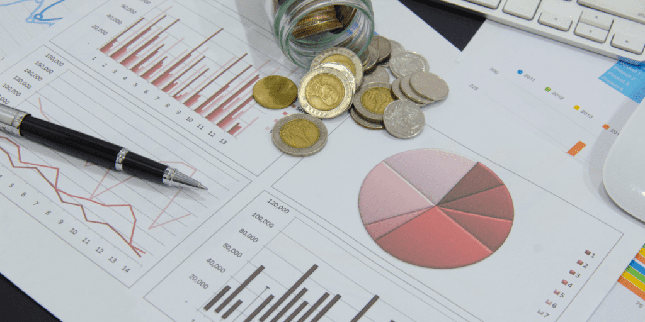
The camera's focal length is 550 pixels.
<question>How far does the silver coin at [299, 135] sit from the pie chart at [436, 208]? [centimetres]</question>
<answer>7.3 centimetres.</answer>
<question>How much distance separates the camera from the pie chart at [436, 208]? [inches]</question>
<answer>9.7 inches.</answer>
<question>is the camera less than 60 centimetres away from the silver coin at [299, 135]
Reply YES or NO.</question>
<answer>YES.</answer>
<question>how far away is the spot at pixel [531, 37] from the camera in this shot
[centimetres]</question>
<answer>30.4 centimetres.</answer>
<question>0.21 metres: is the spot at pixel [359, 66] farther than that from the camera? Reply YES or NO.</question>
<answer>YES.</answer>
